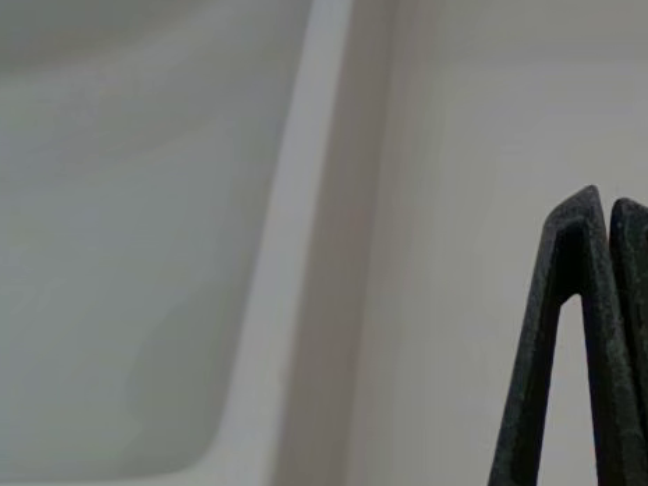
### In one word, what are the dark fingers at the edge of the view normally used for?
Gripping

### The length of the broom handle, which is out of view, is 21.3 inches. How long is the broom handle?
The broom handle is 21.3 inches long.

### For this image, determine the depth of the basin @ (2, 177). Report lengths in cm. Use a full sentence.
As far as I can tell, the basin @ (2, 177) is 46.6 centimeters from the camera.

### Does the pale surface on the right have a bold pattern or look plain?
It looks plain, with no bold pattern on it.

### closer to camera: point (413, 21) or point (404, 272)? Use a full sentence.
Between point (413, 21) and point (404, 272), the one closer to the camera is point (404, 272).

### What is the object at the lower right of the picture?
Dark gripper fingers

